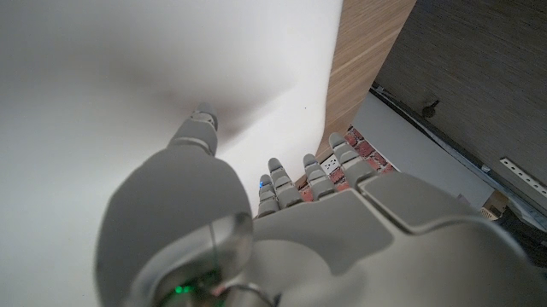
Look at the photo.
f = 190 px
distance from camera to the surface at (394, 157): 60 in
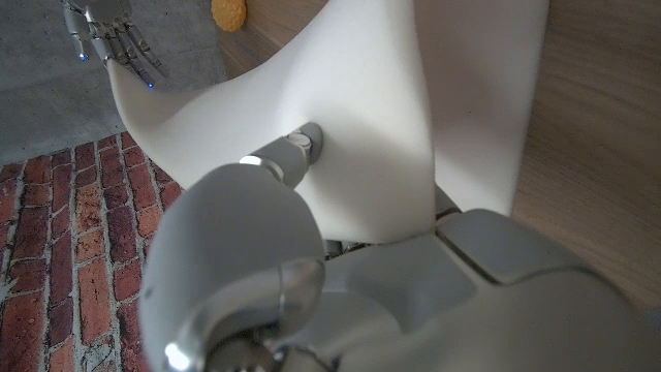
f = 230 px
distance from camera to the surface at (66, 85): 31 in
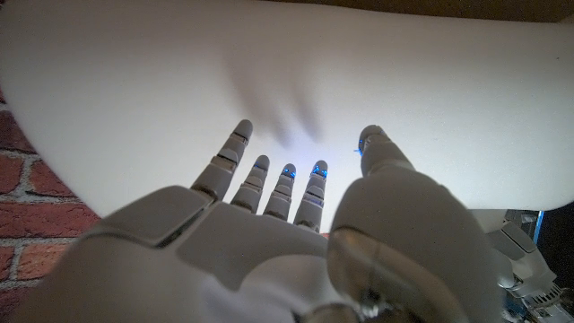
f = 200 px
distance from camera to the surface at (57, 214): 14 in
